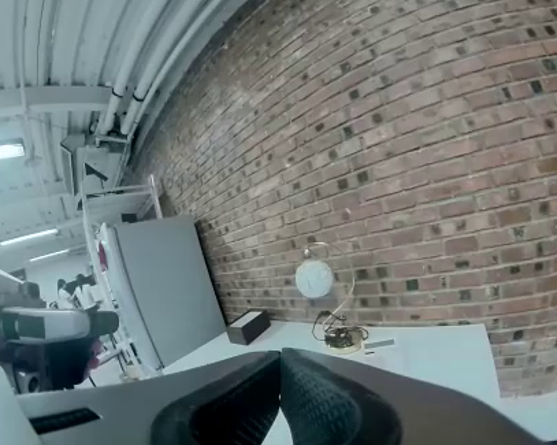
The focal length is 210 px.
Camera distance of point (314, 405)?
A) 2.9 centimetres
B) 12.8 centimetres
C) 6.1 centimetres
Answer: C)
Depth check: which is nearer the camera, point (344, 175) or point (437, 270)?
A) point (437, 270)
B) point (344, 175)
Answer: A)
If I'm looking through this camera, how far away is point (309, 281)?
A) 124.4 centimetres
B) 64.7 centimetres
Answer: B)
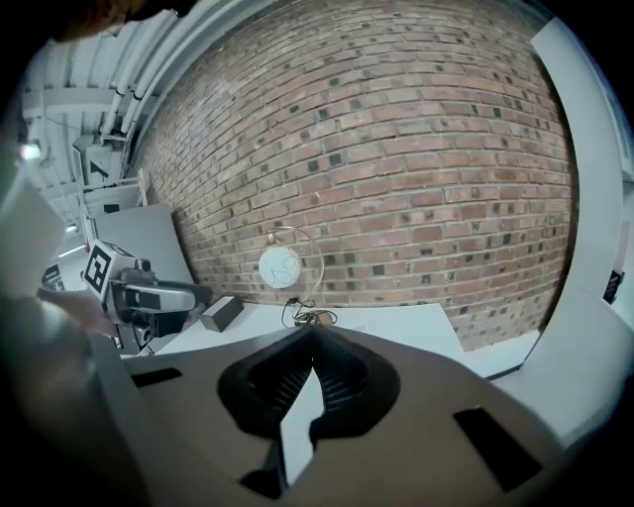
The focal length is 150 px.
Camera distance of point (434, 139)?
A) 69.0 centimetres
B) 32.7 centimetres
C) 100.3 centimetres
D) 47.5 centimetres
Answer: B)
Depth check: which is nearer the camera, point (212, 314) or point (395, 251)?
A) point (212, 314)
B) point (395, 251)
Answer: B)
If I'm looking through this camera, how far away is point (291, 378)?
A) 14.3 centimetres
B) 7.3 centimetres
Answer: B)
